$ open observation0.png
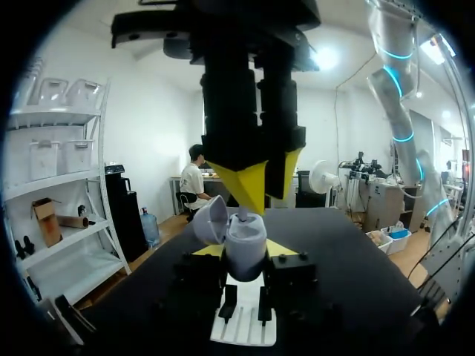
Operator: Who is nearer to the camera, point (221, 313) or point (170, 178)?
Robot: point (221, 313)
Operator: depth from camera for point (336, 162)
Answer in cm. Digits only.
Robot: 261.7
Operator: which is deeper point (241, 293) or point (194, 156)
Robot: point (194, 156)
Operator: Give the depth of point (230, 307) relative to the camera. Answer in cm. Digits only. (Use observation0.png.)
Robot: 19.6
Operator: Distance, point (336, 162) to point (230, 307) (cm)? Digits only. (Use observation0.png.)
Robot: 306.6
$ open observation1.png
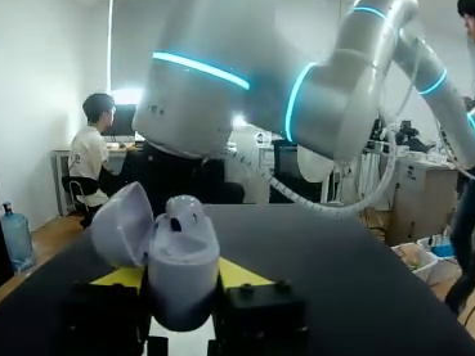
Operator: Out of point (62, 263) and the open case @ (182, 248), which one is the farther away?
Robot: point (62, 263)
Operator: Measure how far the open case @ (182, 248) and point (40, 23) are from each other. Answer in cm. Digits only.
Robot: 275.9
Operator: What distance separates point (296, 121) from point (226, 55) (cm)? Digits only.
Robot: 11.1
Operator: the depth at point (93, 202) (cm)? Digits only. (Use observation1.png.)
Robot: 163.6
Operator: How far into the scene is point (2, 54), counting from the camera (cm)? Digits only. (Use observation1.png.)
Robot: 133.3
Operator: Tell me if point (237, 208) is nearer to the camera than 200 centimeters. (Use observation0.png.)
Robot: yes
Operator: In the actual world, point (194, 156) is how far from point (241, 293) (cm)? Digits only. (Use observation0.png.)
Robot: 180.5
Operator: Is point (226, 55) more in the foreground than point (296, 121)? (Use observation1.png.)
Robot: yes
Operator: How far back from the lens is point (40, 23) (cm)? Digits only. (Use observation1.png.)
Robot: 168.8
